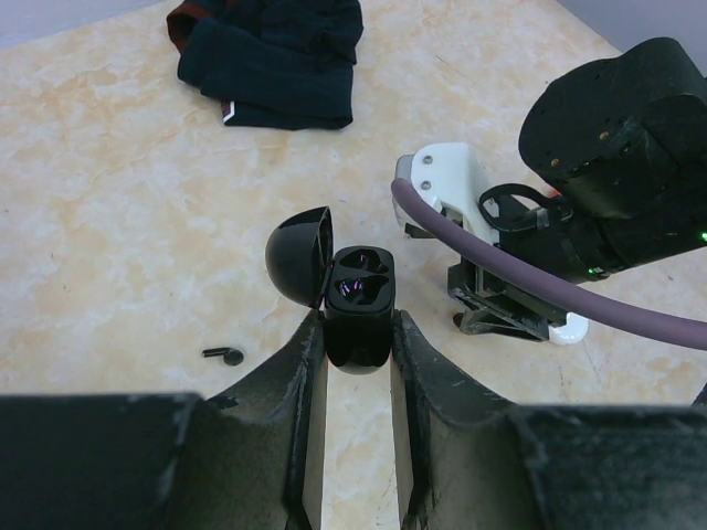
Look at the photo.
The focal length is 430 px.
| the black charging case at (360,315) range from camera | 121 mm |
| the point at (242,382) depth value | 88 mm |
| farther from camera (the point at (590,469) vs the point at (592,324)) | the point at (592,324) |
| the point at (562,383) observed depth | 388 mm |
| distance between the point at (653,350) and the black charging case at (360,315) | 422 mm |
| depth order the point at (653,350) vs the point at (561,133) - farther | the point at (653,350) |
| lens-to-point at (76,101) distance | 427 mm |
